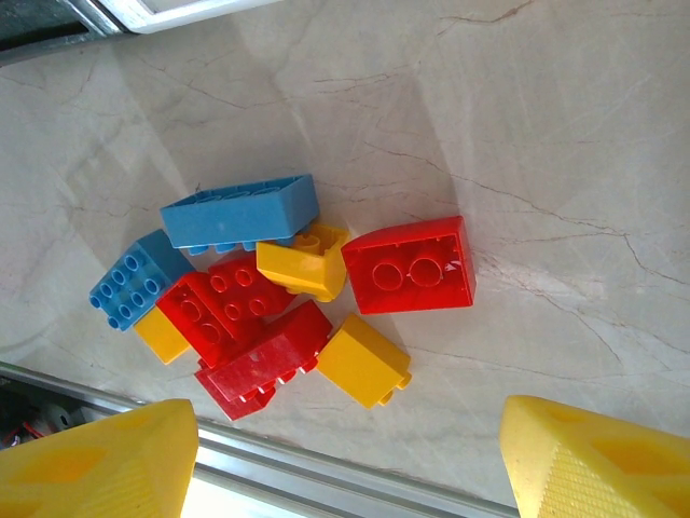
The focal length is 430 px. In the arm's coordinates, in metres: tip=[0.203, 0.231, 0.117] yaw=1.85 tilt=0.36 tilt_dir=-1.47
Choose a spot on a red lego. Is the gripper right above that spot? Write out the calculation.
Red lego: pixel (412, 266)
Where the gripper would land: (420, 269)
Error right in the picture ≈ -0.004 m
Error up in the picture ≈ 0.002 m
Picture right, in the arm's axes = (cos(yaw), sin(yaw)) = (cos(1.85), sin(1.85)) = (-0.276, 0.961)
Picture up, in the arm's axes = (-sin(yaw), cos(yaw)) = (-0.961, -0.276)
Move = error right · picture right + error up · picture up = -0.004 · (-0.276, 0.961) + 0.002 · (-0.961, -0.276) = (-0.001, -0.004) m
Goal = tip + move = (0.203, 0.231) + (-0.001, -0.004) = (0.202, 0.227) m
Length of the move = √((-0.001)² + (-0.004)²) = 0.004 m
Lined up (within 0.02 m)? 0.004 < 0.02, so yes
